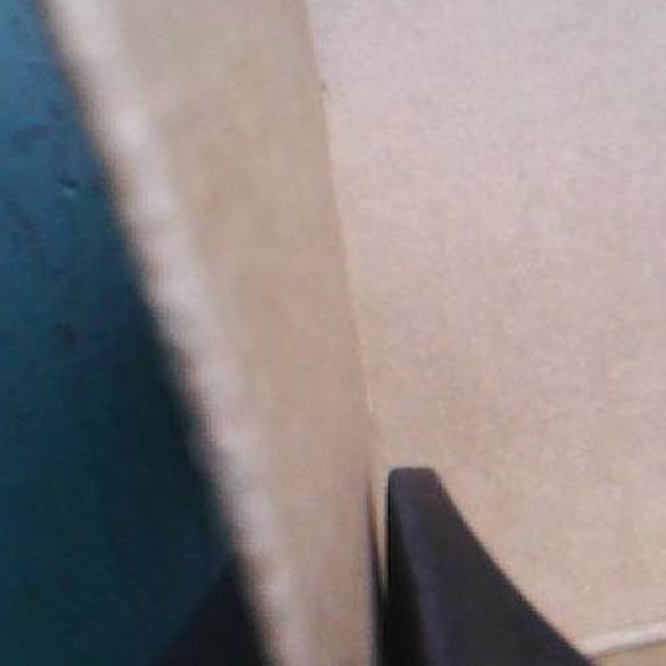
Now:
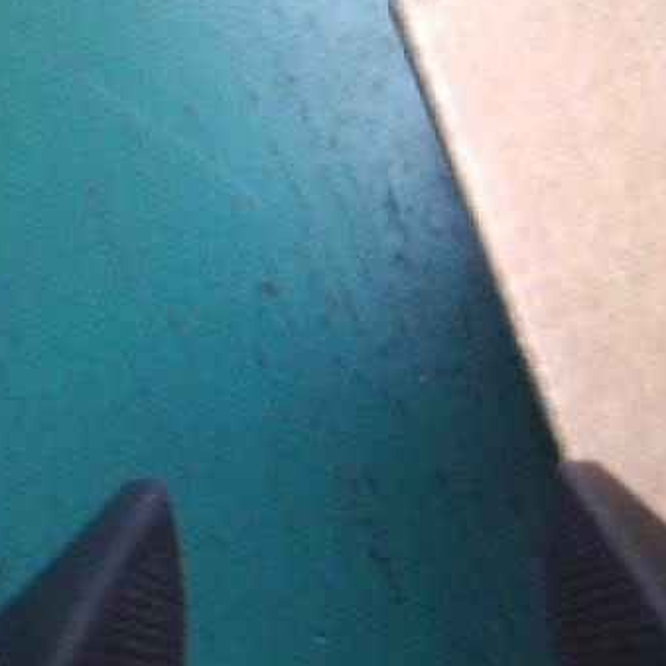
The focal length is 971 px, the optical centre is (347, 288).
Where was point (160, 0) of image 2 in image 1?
out of view
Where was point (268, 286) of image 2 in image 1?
out of view
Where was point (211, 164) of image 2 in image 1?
out of view
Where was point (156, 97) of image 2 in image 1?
out of view
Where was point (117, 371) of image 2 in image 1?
out of view
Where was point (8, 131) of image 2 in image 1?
out of view
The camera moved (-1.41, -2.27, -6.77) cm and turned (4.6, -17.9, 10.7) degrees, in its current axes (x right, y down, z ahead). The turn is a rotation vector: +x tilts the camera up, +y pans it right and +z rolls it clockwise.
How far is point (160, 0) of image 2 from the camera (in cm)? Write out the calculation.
Match in image 1: out of view, so can't triangulate
Estimated depth ≈ 26.0 cm
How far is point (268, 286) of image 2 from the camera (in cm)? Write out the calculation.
Match in image 1: out of view, so can't triangulate
Estimated depth ≈ 25.8 cm
